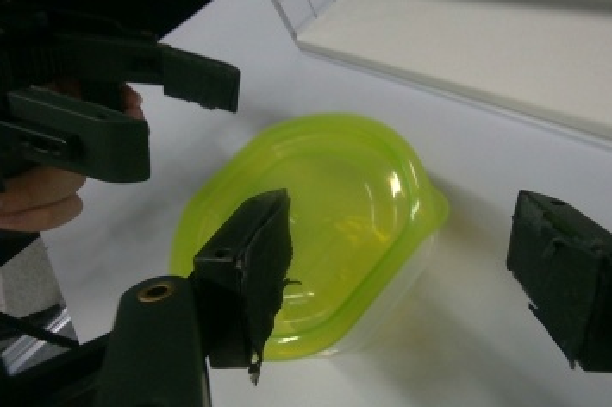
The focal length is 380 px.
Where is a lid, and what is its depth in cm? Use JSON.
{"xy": [312, 221], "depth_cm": 15.0}
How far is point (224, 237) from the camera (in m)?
0.075
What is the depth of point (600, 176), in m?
0.177
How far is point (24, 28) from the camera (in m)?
0.162
